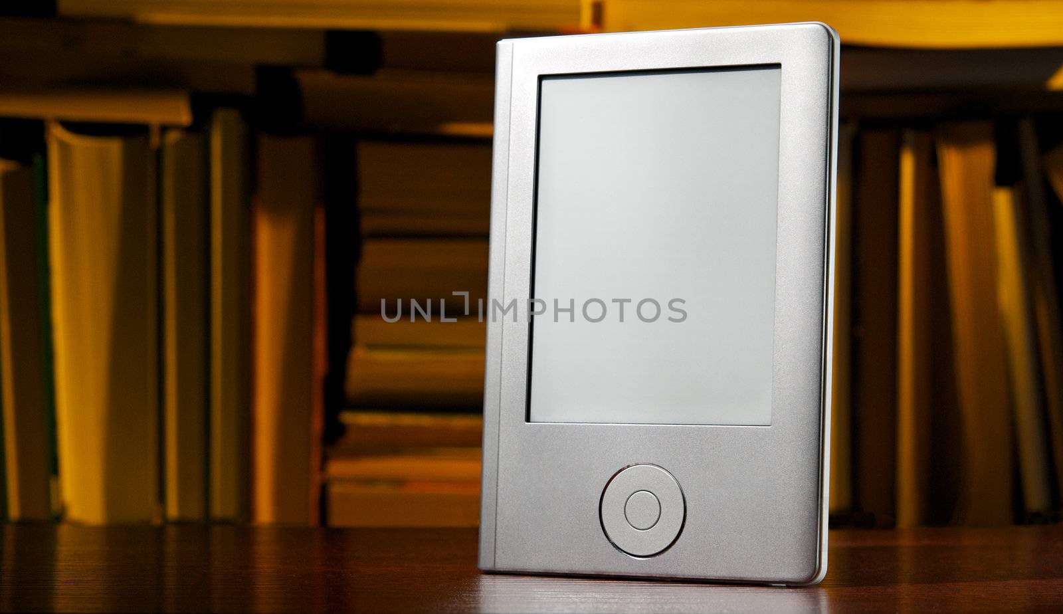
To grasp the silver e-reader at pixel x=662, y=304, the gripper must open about 11.3cm.
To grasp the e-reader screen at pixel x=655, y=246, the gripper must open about 8.2cm.
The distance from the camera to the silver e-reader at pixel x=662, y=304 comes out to 45.2cm.
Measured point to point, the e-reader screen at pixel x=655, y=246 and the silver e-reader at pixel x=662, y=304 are 2.0cm apart.
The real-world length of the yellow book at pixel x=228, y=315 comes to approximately 21.0cm.
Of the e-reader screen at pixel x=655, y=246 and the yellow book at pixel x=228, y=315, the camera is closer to the e-reader screen.
